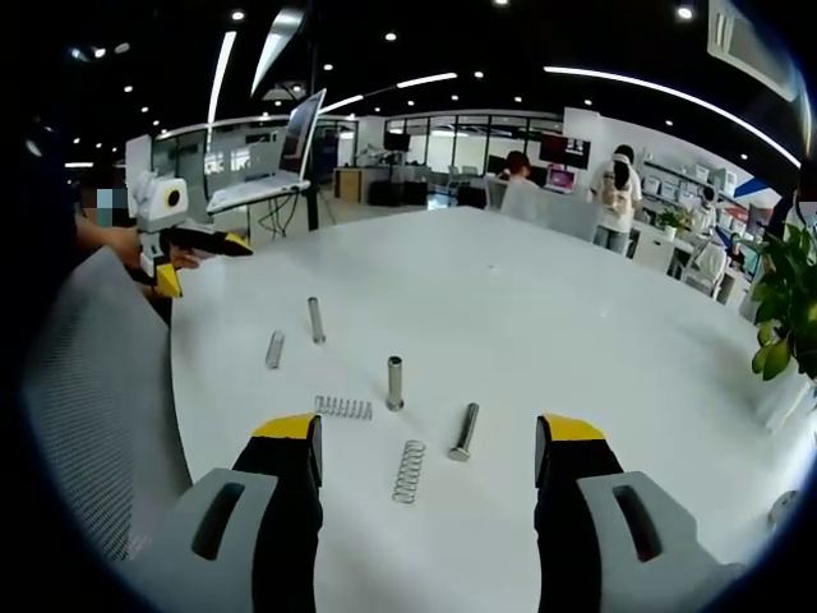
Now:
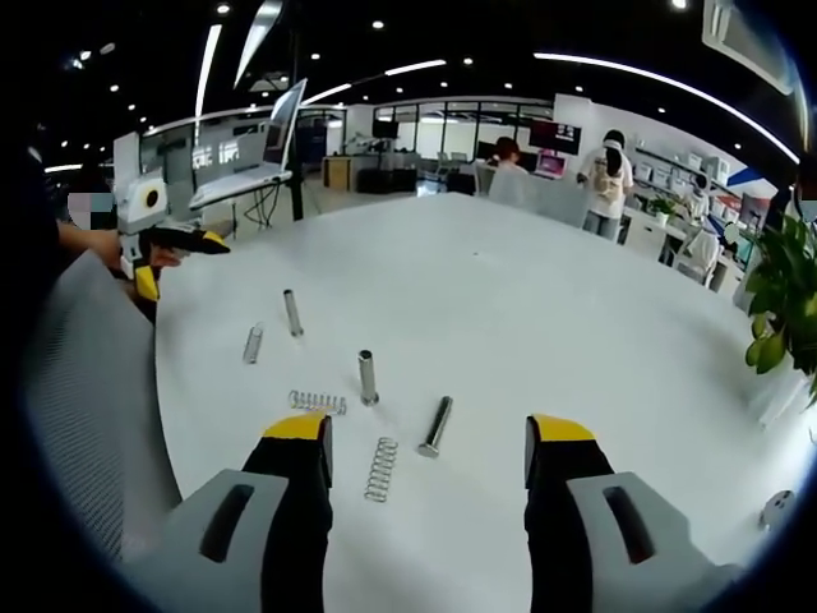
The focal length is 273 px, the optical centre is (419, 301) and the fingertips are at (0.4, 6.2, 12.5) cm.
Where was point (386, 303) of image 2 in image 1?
[407, 311]
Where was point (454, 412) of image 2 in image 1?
[480, 417]
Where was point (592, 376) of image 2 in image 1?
[604, 383]
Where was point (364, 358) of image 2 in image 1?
[394, 363]
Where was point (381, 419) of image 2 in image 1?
[407, 423]
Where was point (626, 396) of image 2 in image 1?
[635, 403]
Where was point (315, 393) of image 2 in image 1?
[341, 399]
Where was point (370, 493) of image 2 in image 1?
[398, 494]
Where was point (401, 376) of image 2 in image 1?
[427, 380]
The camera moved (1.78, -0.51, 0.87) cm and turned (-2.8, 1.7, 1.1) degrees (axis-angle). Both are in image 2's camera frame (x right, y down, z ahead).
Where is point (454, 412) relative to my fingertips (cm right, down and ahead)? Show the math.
In image 1: (480, 417)
Lens distortion: too large to triangulate
Estimated depth ≈ 22.7 cm
Right of the camera ≈ 3.1 cm
Down from the camera ≈ 9.9 cm
From the fingertips = (right, down, depth) - fingertips = (3.1, 9.9, 22.7) - (0.4, 6.2, 12.5) = (2.7, 3.7, 10.2) cm
Would the fingertips close on that exact spot? no
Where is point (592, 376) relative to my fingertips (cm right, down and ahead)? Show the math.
In image 1: (604, 383)
Lens distortion: too large to triangulate
Estimated depth ≈ 26.3 cm
Right of the camera ≈ 20.2 cm
Down from the camera ≈ 8.7 cm
From the fingertips = (right, down, depth) - fingertips = (20.2, 8.7, 26.3) - (0.4, 6.2, 12.5) = (19.8, 2.5, 13.8) cm
Would the fingertips close on that exact spot? no
